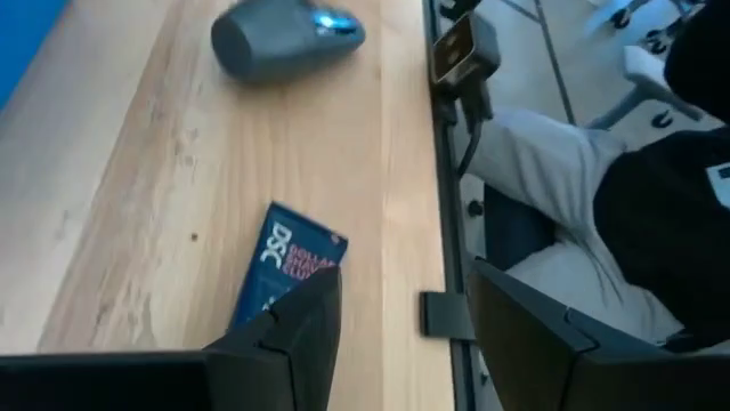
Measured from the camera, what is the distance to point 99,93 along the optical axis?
171 millimetres

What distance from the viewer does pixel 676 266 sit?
550 mm

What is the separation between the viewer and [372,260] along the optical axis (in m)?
0.209

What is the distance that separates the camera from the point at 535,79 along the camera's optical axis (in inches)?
81.39

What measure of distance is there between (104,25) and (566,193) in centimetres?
67.5

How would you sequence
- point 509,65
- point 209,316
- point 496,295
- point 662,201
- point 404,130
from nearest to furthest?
point 496,295
point 209,316
point 404,130
point 662,201
point 509,65

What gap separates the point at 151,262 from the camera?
0.156 meters

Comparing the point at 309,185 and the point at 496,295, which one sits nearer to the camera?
the point at 496,295

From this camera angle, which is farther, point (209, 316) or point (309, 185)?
point (309, 185)

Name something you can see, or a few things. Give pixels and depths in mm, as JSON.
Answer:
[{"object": "dark blue tube", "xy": [285, 272], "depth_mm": 167}, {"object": "grey bottle", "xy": [280, 37], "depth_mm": 189}]

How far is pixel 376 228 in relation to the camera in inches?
8.63

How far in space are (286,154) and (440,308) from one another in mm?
123

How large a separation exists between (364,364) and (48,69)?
0.201 metres

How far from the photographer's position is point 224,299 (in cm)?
16.4

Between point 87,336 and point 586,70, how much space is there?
296.5 cm

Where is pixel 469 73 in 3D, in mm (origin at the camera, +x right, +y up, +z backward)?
(71, 96, -259)

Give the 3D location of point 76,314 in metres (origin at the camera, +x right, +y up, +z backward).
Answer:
(-0.109, -0.039, -0.137)

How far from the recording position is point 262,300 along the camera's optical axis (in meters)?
0.157
